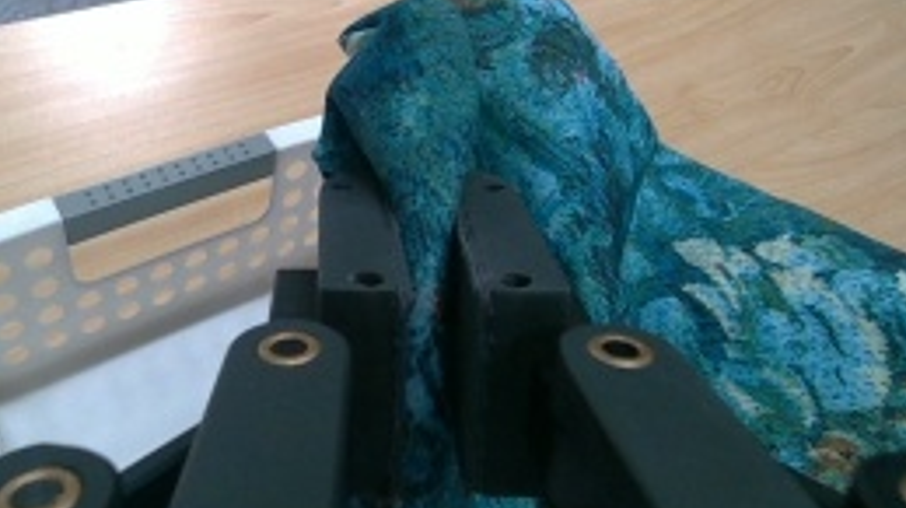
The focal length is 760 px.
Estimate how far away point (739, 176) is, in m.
0.439
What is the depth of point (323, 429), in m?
0.062
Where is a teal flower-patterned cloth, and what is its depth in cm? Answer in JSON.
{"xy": [837, 345], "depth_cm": 13.5}
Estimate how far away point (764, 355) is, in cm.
13.5
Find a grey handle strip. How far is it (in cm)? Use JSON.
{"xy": [169, 187], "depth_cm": 26.0}
